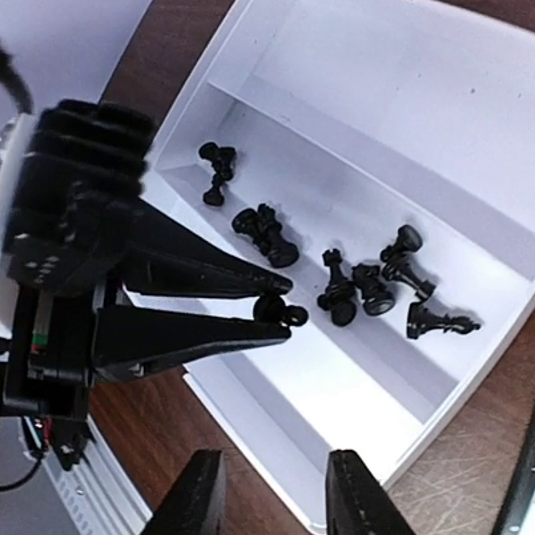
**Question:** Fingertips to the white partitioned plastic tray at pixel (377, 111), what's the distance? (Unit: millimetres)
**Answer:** About 228 mm from the white partitioned plastic tray at pixel (377, 111).

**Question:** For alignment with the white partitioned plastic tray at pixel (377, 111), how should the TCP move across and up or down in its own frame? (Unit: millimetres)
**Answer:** To line the gripper up with the white partitioned plastic tray at pixel (377, 111) in its own frame, it should move 66 mm to the right and 47 mm up.

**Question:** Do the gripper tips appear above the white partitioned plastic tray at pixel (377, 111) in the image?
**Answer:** No.

